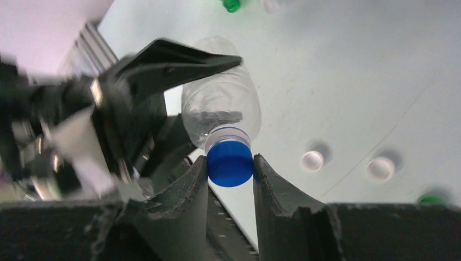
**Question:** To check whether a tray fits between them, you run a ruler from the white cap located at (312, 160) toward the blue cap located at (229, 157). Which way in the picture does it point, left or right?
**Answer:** left

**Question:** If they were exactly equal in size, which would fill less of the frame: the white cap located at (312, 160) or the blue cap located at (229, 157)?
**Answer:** the white cap

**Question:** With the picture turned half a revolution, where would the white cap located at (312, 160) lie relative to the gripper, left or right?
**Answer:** left

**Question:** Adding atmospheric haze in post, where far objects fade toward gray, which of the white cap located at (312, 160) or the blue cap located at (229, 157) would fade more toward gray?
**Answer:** the white cap

